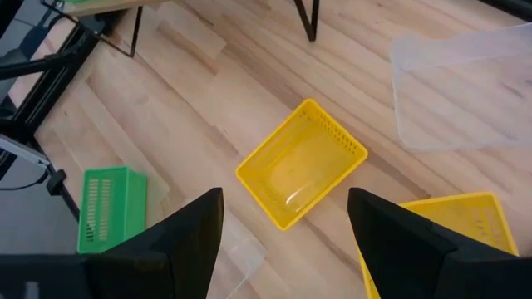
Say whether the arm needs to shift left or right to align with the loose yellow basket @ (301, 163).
Right.
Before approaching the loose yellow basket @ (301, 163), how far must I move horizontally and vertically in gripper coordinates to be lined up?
Right: 0.048 m, down: 0.108 m.
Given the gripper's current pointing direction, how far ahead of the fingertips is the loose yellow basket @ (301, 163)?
Approx. 0.290 m.
